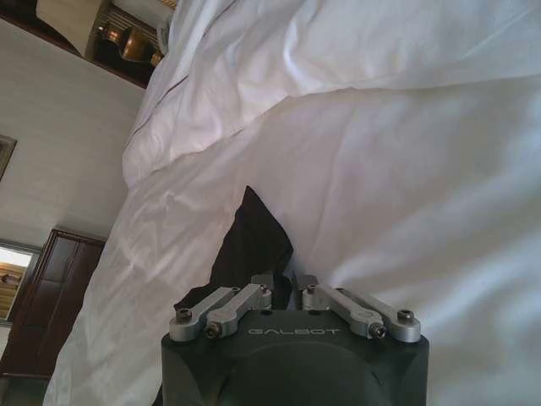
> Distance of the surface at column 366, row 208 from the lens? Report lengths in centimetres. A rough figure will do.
around 23cm
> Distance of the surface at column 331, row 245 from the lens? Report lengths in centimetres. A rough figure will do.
around 24cm
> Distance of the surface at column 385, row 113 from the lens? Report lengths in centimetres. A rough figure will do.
around 25cm
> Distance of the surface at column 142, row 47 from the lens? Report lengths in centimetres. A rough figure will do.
around 213cm
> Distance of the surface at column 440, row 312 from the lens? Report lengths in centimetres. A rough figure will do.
around 17cm
